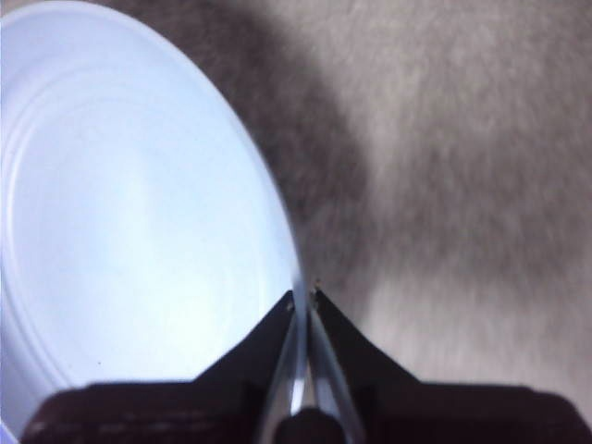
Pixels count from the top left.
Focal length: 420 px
The range from the camera to pixel 578,302 is 0.122 m.
Between pixel 193,165 and pixel 552,388, the lens is nearest to pixel 552,388.
Between pixel 17,53 and pixel 71,308, the one that lies farther from the camera is pixel 71,308.
Taking depth into account, pixel 366,145 and pixel 17,53 are 0.135 m apart.
The photo places pixel 366,145 at a depth of 0.141 m.
Pixel 39,250 has a depth from the camera of 0.187 m.
